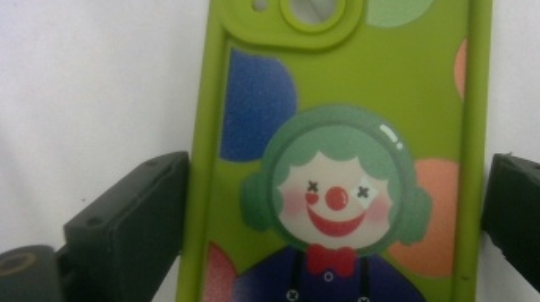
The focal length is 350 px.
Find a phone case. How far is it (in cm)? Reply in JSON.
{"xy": [336, 173], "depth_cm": 9.1}
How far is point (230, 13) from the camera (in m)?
0.094
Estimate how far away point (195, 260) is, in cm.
8.3
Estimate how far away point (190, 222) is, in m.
0.080
